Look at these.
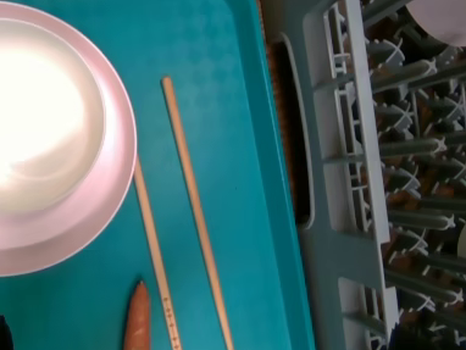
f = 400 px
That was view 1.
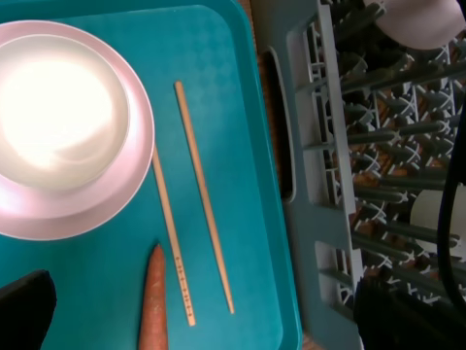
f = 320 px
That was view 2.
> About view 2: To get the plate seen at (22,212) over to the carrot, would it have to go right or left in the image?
right
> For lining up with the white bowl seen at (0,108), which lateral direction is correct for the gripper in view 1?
left
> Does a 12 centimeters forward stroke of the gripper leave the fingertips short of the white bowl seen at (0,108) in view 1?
yes
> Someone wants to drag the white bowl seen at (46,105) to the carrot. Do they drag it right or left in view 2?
right
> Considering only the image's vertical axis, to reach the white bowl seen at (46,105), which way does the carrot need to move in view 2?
up
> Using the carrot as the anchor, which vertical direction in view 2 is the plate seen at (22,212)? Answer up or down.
up
